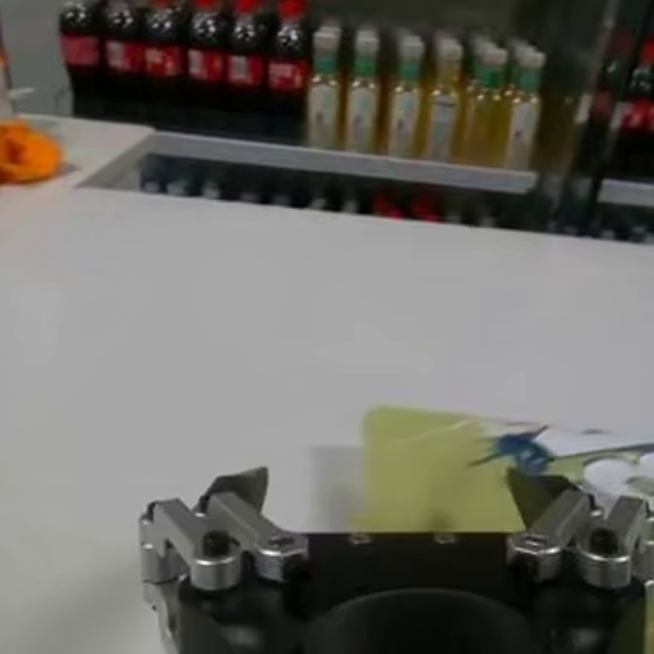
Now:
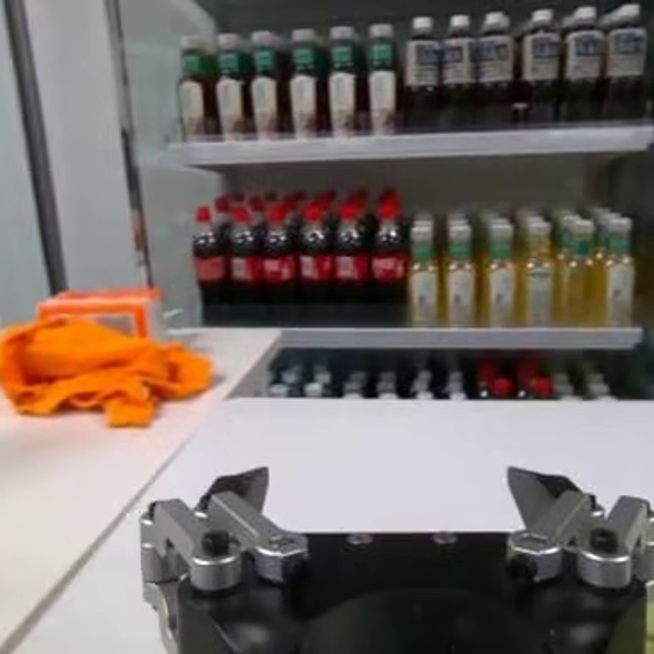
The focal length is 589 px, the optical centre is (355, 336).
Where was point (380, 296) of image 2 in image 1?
[275, 108]
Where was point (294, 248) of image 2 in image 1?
[181, 39]
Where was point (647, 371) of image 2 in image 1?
[536, 218]
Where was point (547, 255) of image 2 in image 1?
[456, 84]
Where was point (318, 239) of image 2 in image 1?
[208, 32]
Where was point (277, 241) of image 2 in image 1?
[160, 27]
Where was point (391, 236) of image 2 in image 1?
[291, 38]
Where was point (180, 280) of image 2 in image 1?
[45, 62]
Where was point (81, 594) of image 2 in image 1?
out of view
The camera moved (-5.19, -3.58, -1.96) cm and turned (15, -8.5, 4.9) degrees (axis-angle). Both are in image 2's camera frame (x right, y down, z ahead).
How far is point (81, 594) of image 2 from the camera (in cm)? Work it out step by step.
In image 1: out of view, so can't triangulate
Depth by eye ≈ 35.8 cm
